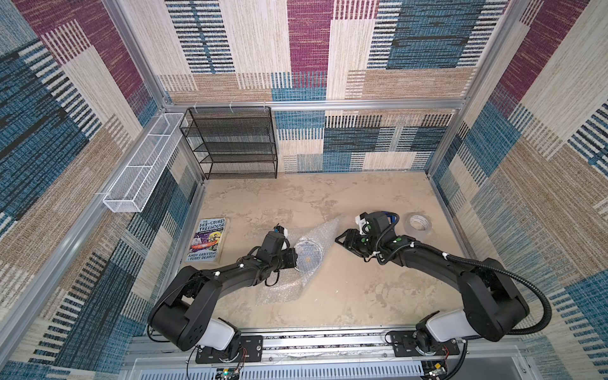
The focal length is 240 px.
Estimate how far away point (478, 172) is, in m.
0.926
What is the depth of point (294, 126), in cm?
106.3
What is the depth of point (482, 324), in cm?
45.0
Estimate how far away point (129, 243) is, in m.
0.771
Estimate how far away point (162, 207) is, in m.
0.952
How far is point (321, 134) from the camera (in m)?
1.099
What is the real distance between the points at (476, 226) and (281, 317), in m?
0.819
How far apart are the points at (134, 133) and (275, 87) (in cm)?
51.0
